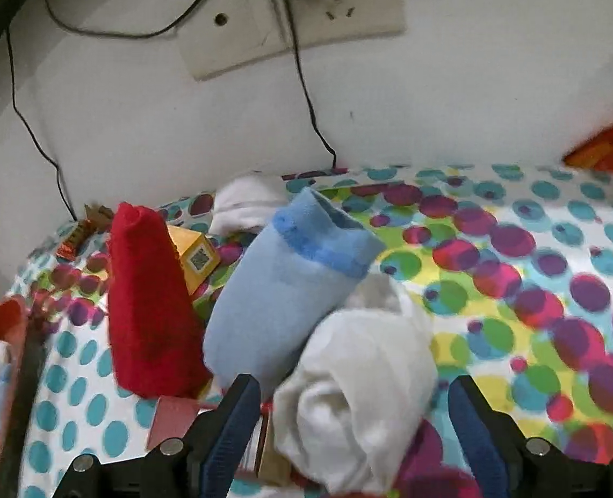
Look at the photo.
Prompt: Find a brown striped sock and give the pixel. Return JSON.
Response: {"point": null}

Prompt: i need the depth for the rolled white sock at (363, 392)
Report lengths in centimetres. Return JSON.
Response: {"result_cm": 8.8}

